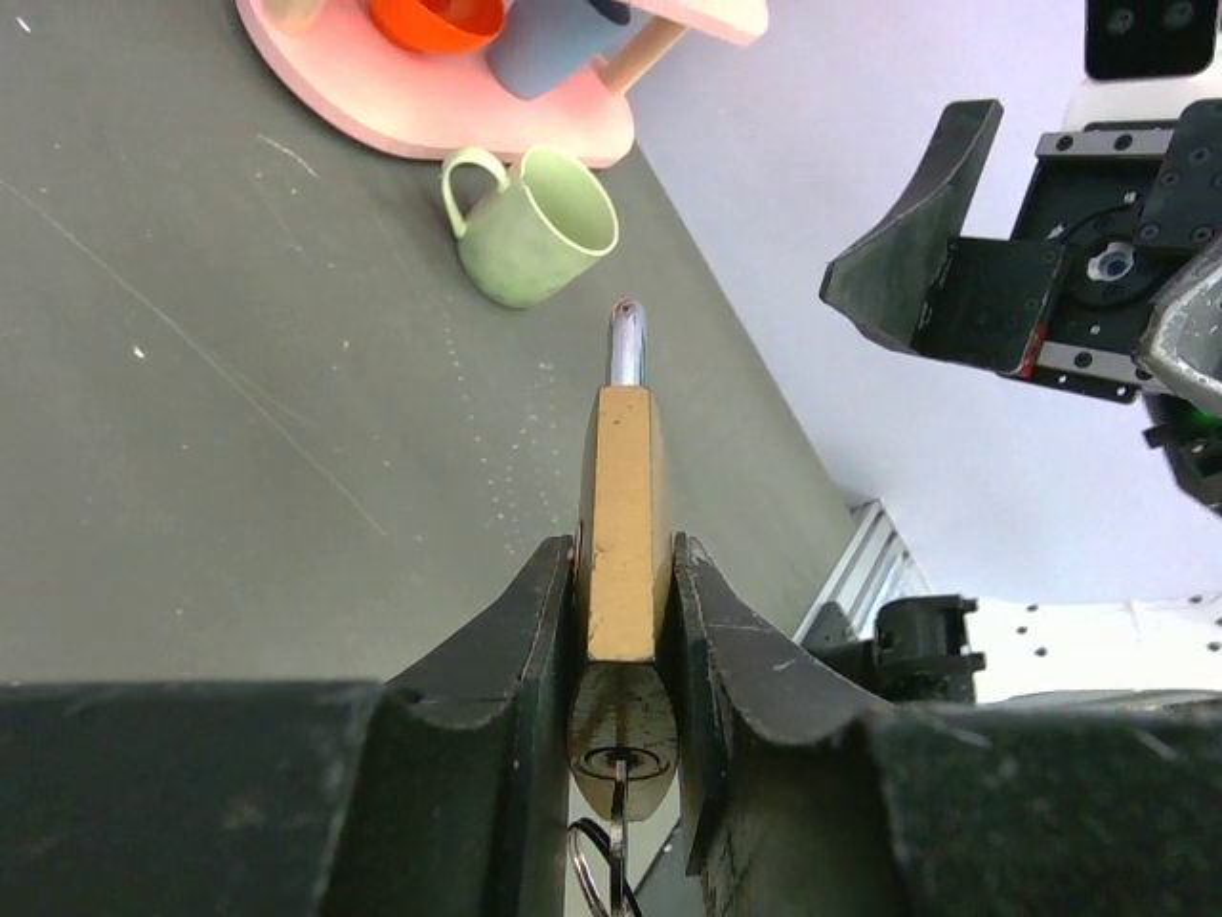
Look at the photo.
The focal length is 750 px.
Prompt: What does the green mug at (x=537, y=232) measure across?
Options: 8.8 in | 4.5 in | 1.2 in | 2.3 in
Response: 4.5 in

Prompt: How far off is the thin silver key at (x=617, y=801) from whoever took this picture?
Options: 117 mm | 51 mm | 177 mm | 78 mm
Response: 117 mm

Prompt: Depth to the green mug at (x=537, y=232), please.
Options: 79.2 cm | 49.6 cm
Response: 49.6 cm

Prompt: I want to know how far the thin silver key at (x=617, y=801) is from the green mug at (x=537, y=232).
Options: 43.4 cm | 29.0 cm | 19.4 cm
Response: 43.4 cm

